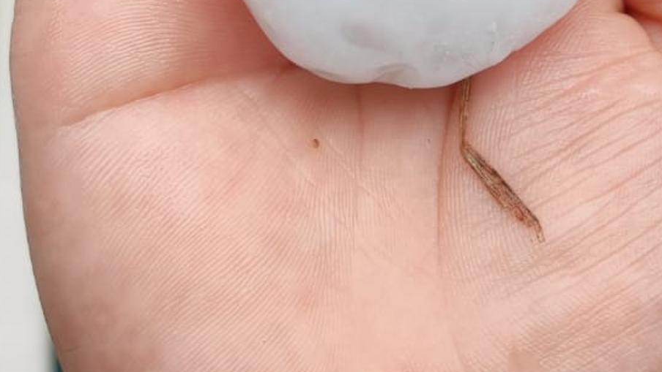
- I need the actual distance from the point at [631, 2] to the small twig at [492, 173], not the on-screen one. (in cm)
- 3.6 centimetres
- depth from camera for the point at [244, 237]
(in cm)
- 22.6 centimetres
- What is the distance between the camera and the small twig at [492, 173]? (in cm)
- 23.9 centimetres
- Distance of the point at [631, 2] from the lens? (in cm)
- 26.0 centimetres
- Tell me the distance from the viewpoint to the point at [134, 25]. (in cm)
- 23.5 centimetres
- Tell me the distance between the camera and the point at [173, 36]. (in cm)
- 23.8 centimetres
